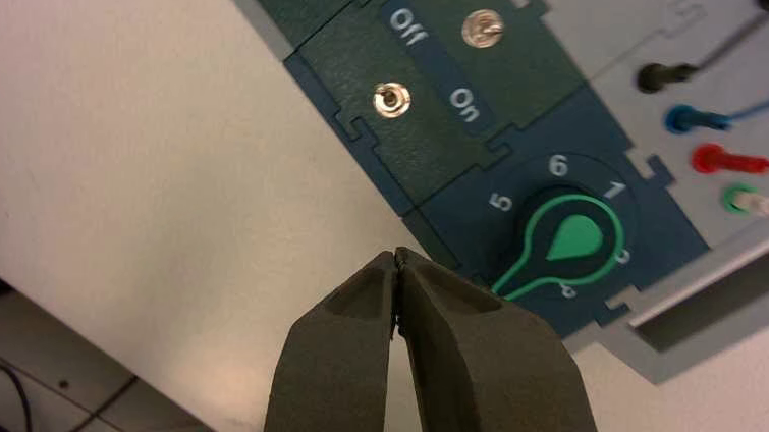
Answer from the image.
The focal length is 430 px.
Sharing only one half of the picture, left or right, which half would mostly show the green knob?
Right

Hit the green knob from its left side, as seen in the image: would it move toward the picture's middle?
No

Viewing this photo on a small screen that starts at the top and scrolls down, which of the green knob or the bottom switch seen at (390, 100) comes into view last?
The green knob

